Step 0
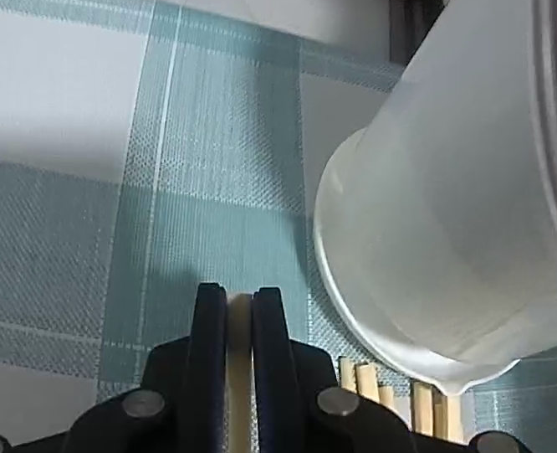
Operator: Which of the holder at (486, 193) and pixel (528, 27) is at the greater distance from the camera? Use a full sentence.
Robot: In this photo, of the holder at (486, 193) and pixel (528, 27), the more distant one is the holder at (486, 193).
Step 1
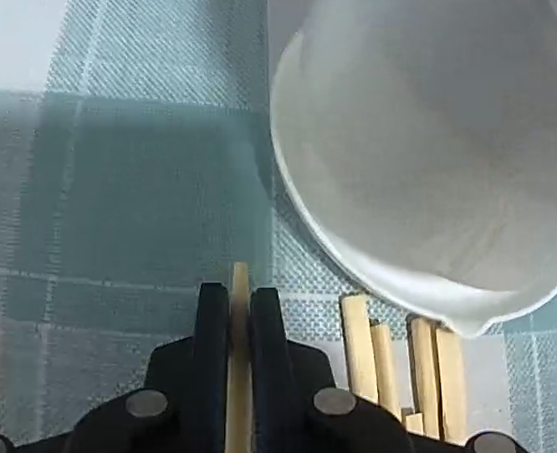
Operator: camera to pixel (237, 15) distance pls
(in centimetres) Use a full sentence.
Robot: The range from the camera to pixel (237, 15) is 17cm.
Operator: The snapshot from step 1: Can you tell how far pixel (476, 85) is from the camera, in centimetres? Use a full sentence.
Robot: Pixel (476, 85) is at a depth of 7cm.
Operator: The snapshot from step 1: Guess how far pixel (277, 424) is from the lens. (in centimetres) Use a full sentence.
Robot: Pixel (277, 424) lies at roughly 8cm from the camera.
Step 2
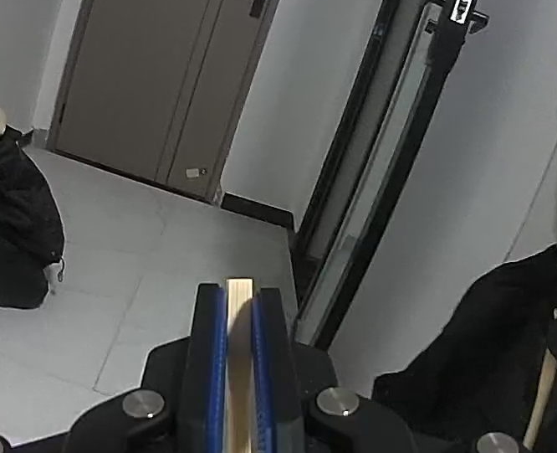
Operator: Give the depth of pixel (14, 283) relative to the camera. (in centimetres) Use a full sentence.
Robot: The estimated depth of pixel (14, 283) from the camera is 114cm.
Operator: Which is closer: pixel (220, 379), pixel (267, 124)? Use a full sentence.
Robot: Between pixel (220, 379) and pixel (267, 124), the one more in the foreground is pixel (220, 379).
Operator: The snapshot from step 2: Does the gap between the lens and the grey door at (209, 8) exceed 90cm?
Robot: yes
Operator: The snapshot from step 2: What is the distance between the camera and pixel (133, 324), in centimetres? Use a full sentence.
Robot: From the lens, pixel (133, 324) is about 136cm away.
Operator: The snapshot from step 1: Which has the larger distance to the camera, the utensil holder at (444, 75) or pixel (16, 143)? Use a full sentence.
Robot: Of the pair the utensil holder at (444, 75) and pixel (16, 143), the one farther out is pixel (16, 143).
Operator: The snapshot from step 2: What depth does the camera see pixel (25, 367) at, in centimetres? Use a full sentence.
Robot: Judging by eye, pixel (25, 367) is 104cm from the camera.
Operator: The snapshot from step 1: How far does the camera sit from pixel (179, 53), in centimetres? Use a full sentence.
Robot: The image puts pixel (179, 53) at a depth of 16cm.
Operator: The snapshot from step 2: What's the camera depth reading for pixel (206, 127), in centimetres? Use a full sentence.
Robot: The distance from the camera to pixel (206, 127) is 231cm.
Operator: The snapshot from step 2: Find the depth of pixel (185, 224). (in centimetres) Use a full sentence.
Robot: The estimated depth of pixel (185, 224) from the camera is 211cm.
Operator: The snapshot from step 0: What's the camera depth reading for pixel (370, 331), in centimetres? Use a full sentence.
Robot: Pixel (370, 331) lies at roughly 17cm from the camera.
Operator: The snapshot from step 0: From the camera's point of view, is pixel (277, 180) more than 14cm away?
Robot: yes
